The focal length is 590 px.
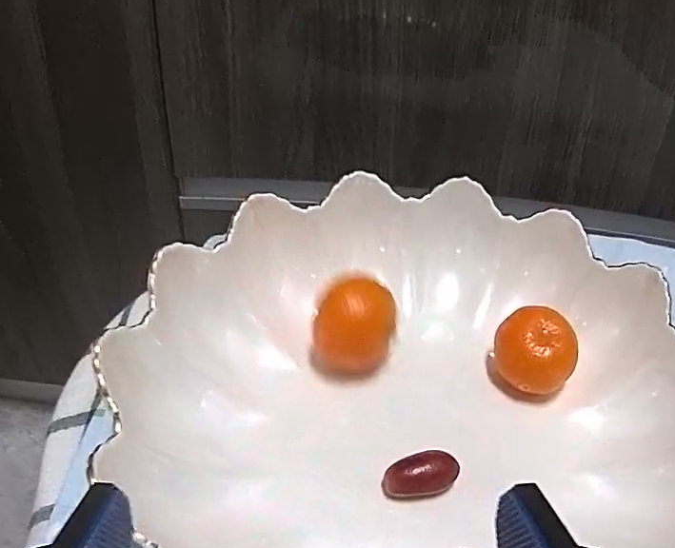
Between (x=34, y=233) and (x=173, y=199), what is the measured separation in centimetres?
18.5

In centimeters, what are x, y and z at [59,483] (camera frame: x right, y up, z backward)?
(-13.3, -9.8, -24.4)

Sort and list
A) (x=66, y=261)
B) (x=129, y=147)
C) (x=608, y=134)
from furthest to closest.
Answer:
(x=66, y=261)
(x=129, y=147)
(x=608, y=134)

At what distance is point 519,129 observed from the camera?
0.51m

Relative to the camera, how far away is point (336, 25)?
1.503 feet

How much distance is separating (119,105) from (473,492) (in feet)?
1.49

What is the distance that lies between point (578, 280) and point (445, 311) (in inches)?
3.10

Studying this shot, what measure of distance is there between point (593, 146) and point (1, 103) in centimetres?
57.7

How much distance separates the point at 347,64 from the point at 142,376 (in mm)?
345

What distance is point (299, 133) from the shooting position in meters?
0.53

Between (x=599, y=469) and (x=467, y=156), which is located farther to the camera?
(x=467, y=156)

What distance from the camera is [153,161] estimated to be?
1.795 ft

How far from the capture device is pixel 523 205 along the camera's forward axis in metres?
0.55

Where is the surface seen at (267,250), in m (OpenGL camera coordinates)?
(-0.037, 0.012, -0.306)

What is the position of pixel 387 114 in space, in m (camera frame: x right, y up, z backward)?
(0.045, 0.142, -0.508)

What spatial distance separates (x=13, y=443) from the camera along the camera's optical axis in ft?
2.58

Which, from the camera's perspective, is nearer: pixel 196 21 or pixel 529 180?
pixel 196 21

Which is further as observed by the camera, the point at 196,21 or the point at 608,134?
the point at 608,134

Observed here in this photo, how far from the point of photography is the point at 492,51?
46.3cm

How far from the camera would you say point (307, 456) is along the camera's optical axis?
0.854 feet

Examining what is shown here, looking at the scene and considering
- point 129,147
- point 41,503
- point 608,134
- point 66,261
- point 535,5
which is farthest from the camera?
point 66,261

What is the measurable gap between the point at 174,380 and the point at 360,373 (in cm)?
9.7

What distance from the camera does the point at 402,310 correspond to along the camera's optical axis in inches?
12.87
